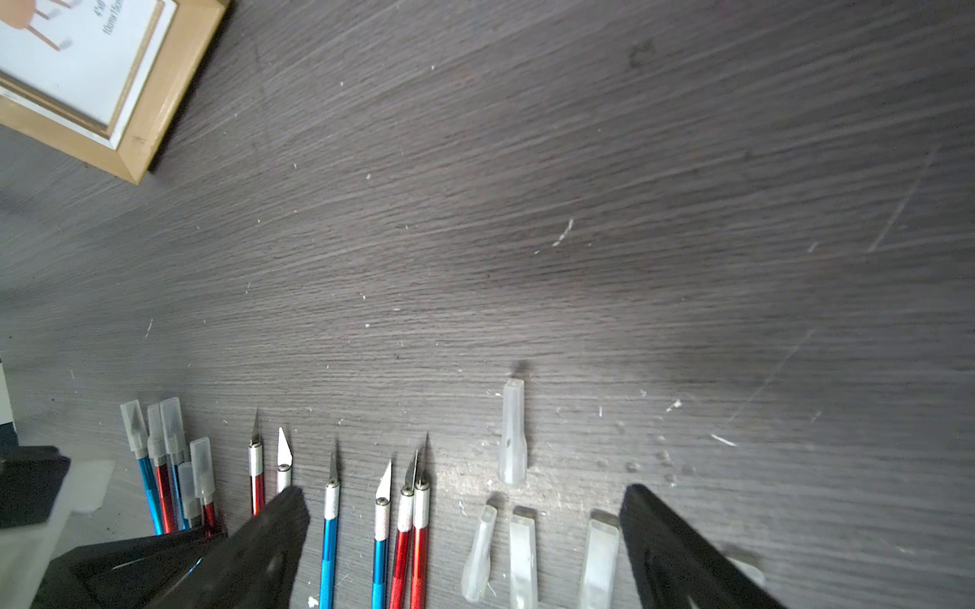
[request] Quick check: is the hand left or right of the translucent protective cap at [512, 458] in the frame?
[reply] Left.
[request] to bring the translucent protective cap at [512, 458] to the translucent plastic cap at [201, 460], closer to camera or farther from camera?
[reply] Farther.
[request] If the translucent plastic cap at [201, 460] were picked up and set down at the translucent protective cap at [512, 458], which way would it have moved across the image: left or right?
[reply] Right.
